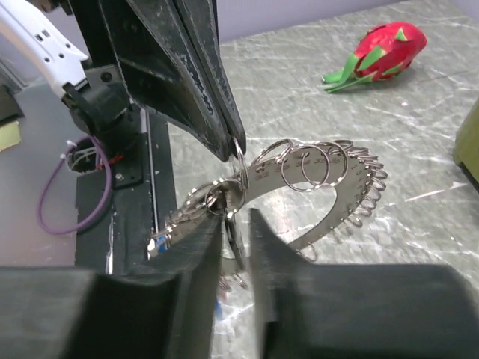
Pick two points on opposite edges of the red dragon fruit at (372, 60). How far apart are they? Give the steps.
True size: about 8.5 cm
Edges: (358, 45), (390, 78)
Size in the image = sqrt((390 - 358)^2 + (78 - 45)^2) = 46 px
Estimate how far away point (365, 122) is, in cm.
51.8
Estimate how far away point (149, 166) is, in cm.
51.4
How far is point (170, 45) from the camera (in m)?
0.12
